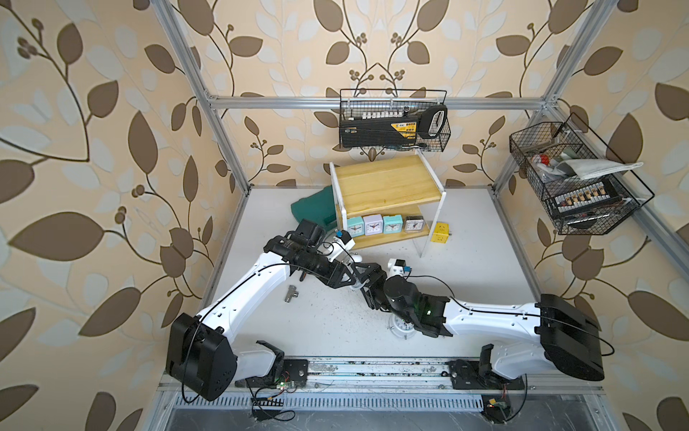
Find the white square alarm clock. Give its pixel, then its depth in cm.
(373, 224), 84.4 cm
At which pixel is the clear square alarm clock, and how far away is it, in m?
(415, 223), 0.847 m
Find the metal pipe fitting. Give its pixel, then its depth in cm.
(292, 292), 89.8 cm
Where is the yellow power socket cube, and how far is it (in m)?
(441, 233), 1.002 m
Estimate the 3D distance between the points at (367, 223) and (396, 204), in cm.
13.5
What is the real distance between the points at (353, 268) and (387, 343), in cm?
28.4
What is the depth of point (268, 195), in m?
1.230
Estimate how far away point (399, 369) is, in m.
0.765
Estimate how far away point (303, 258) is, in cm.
59.3
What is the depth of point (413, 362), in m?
0.784
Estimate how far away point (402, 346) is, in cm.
80.1
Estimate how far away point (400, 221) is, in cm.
83.9
